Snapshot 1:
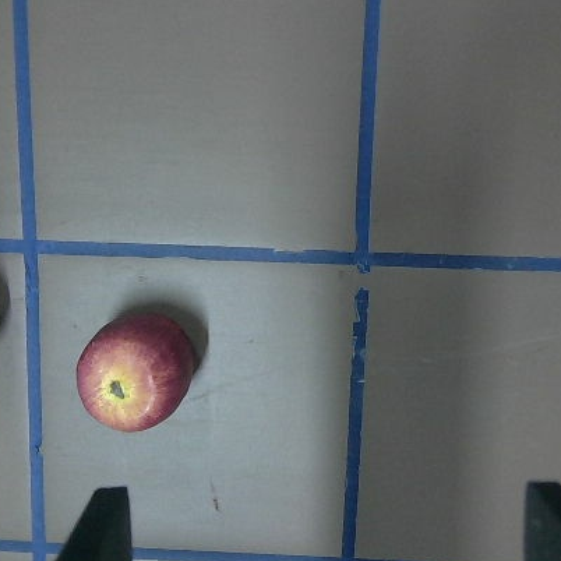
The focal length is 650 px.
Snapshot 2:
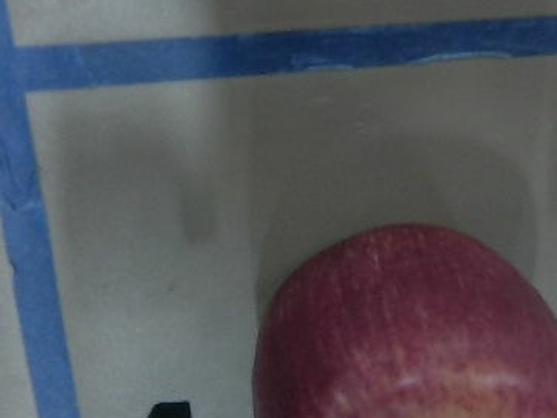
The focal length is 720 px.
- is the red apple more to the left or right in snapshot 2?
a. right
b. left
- a
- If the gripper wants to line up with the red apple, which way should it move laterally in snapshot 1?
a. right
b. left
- b
